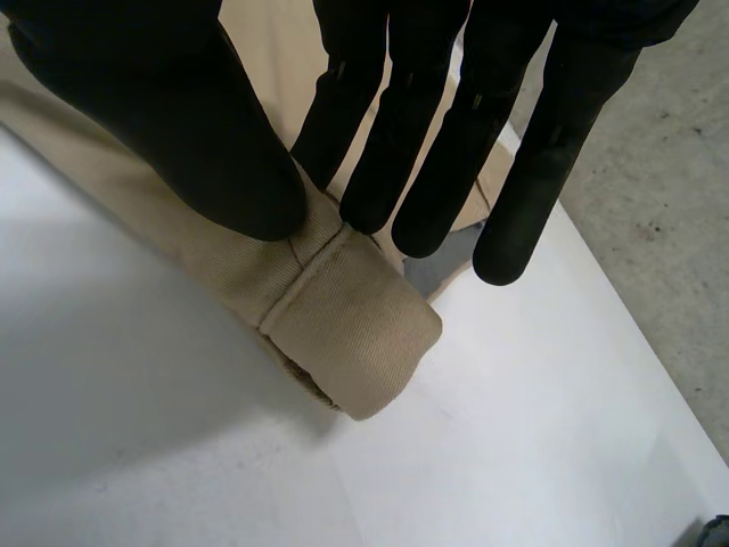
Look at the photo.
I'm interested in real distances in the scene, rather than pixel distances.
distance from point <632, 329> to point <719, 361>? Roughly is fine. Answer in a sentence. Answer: Point <632, 329> and point <719, 361> sit about 0.09 metres from each other.
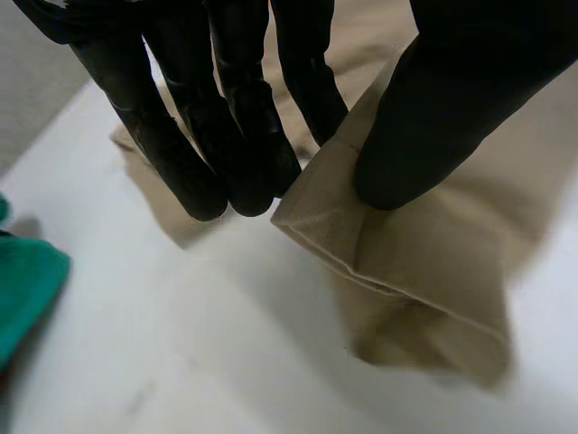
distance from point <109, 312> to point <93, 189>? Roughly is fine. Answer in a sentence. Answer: Point <109, 312> and point <93, 189> sit about 0.19 metres from each other.
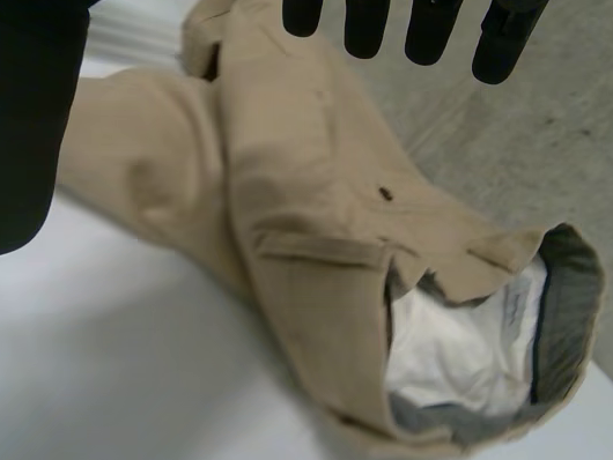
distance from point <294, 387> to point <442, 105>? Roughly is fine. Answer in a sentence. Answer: Point <294, 387> and point <442, 105> sit about 0.46 metres from each other.
